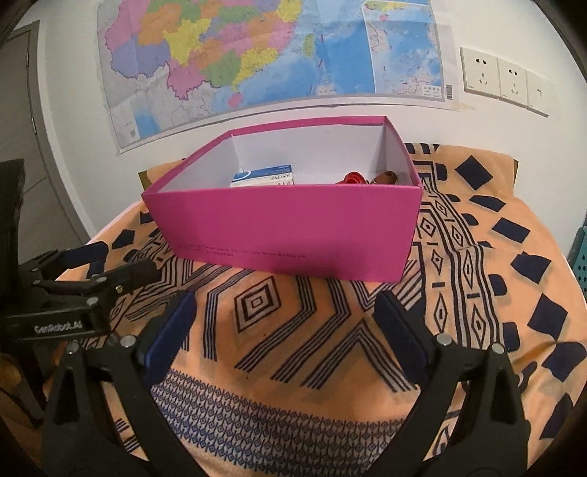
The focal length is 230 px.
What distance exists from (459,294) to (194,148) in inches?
23.00

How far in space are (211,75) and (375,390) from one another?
22.03 inches

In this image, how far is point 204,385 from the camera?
0.478 feet

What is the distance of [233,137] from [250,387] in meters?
0.411

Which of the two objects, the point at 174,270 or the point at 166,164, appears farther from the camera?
the point at 166,164

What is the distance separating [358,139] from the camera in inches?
13.55

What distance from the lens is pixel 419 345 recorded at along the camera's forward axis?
2.57 inches

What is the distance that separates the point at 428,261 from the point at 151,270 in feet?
0.841

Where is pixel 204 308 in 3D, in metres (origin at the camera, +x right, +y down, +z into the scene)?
(-0.083, 0.082, 0.216)

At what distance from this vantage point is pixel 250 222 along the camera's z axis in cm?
20.3

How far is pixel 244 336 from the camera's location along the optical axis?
0.184 meters

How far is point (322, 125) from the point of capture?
34.8 centimetres

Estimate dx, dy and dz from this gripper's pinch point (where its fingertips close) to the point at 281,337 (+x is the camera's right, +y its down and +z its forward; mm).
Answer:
(-4, 55, 49)

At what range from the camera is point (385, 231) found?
0.167 metres

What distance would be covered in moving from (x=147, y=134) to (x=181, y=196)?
49.0 cm

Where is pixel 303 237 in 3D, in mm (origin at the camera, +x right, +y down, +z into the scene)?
(16, 6, 197)

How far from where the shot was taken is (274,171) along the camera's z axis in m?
0.391

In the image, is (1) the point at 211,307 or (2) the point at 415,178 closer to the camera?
(2) the point at 415,178

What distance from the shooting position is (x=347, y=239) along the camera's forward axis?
18.4 cm

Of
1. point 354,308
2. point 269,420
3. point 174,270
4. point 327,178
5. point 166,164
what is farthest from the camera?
point 166,164

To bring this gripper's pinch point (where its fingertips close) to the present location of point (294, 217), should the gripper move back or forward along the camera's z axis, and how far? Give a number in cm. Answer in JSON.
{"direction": "forward", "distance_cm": 5.6}

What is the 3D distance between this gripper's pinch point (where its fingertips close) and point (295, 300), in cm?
8.5

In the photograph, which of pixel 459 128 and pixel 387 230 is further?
pixel 459 128

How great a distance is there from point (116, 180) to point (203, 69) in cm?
60.3

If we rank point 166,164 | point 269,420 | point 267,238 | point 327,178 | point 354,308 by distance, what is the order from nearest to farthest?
point 269,420 < point 354,308 < point 267,238 < point 327,178 < point 166,164

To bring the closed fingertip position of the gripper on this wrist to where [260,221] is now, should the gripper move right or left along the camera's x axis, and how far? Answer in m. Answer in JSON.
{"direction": "left", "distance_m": 0.022}

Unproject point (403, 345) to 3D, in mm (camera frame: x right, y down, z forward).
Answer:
(50, 48, 77)
